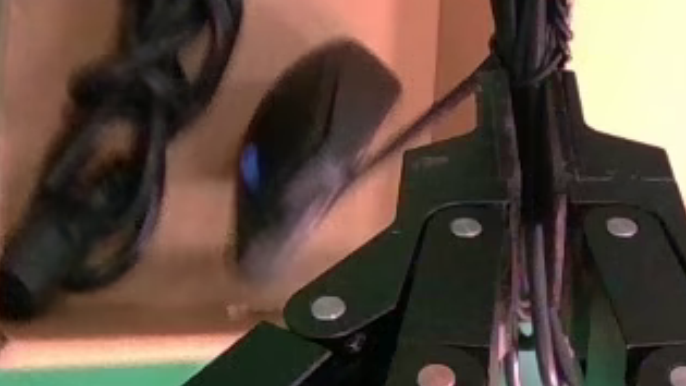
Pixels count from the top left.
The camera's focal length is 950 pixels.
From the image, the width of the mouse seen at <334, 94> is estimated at 4 centimeters.
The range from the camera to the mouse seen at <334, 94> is 34 centimeters.
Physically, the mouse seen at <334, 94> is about 9 centimeters in length.
